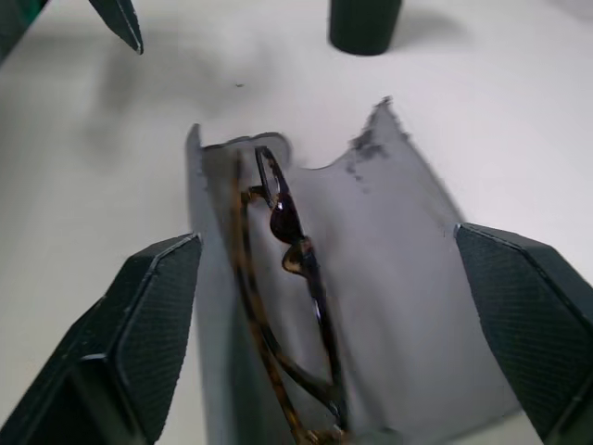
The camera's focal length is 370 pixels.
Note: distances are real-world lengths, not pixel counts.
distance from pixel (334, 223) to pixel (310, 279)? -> 3.6 cm.
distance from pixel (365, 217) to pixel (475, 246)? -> 9.4 cm.
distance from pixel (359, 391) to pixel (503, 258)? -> 7.7 cm.
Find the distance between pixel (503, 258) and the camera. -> 7.9 cm.
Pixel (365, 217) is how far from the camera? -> 18.4 cm.
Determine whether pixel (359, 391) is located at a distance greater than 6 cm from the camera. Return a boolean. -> True
